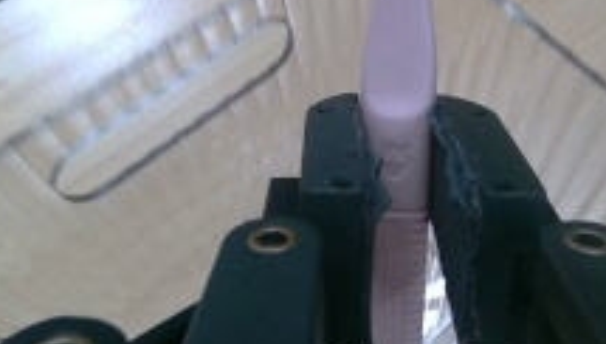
depth of the spot at pixel (46, 252) = 4.8 inches.
depth of the spot at pixel (536, 198) = 2.9 inches.
depth of the spot at pixel (204, 156) = 5.3 inches.
depth of the spot at pixel (601, 43) = 9.4 inches.
depth of the spot at pixel (412, 162) = 3.7 inches.
depth of the spot at pixel (311, 243) = 2.9 inches.
